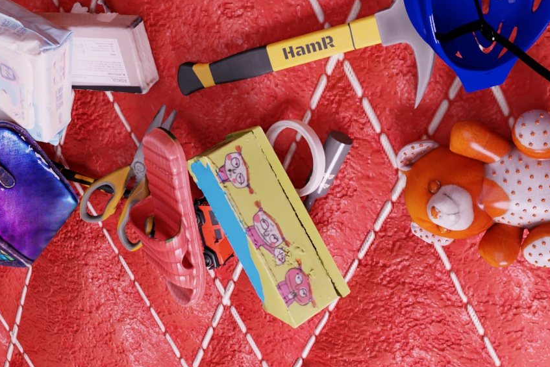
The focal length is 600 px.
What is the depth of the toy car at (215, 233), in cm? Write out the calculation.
Endpoints: (203, 197), (216, 268)
Actual size ≈ 9.4 cm
Apparent size = √((216 - 203)² + (268 - 197)²) = 72 px
Distance from the camera = focal length × actual size / apparent size = 600 × 9.4 / 72 = 78.3 cm
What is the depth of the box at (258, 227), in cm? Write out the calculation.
Endpoints: (222, 141), (318, 313)
Actual size ≈ 23.2 cm
Apparent size = √((318 - 222)² + (313 - 141)²) = 197 px
Distance from the camera = focal length × actual size / apparent size = 600 × 23.2 / 197 = 70.7 cm
